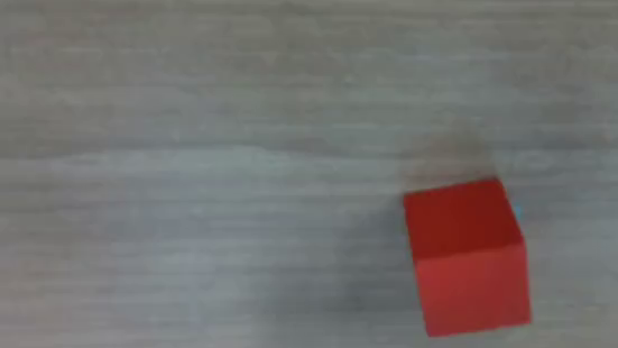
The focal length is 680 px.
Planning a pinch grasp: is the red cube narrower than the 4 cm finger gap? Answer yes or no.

yes

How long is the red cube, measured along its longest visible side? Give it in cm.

3.5

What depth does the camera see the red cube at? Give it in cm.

15.9

